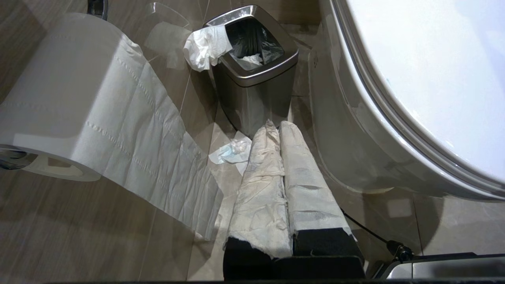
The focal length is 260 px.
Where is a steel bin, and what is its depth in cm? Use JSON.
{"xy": [252, 71], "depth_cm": 55.9}
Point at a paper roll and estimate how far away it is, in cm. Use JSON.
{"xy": [59, 98], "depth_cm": 14.7}
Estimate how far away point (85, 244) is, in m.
0.286
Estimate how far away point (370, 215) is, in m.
0.684
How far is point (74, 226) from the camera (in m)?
0.267
